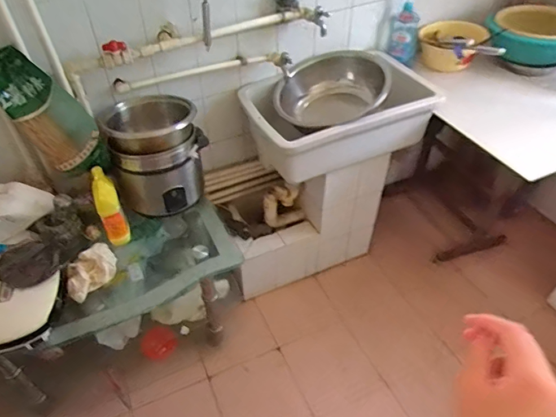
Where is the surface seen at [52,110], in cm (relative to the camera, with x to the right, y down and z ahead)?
(-64.9, -28.2, 114.9)

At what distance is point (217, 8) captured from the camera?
1.202m

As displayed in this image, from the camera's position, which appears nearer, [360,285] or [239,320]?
[239,320]

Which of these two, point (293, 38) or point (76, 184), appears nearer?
point (76, 184)

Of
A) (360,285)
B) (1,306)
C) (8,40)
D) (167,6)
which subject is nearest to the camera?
(1,306)

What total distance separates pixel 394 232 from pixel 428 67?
0.729 metres

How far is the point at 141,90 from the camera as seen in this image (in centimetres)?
127.9

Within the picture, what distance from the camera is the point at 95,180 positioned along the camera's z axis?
3.807 feet

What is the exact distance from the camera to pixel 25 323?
0.961 m

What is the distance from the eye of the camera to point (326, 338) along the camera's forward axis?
1.593 meters

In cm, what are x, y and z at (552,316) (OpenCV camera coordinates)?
(102.9, 40.8, 165.2)

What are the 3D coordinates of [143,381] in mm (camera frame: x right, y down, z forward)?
(-468, 603, 1404)

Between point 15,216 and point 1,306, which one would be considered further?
point 15,216

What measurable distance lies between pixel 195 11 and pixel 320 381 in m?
1.283

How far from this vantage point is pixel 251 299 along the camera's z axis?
1.629 meters

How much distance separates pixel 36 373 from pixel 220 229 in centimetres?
78.6

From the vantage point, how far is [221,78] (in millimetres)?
1382

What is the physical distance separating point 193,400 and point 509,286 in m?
1.270

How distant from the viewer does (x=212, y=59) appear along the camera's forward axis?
1306 mm

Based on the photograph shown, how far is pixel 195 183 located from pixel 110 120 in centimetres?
32.1

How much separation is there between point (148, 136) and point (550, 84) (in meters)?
1.384

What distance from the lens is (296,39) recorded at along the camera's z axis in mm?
1427

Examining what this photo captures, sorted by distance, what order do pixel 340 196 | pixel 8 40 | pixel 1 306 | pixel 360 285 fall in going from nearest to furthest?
1. pixel 1 306
2. pixel 8 40
3. pixel 340 196
4. pixel 360 285
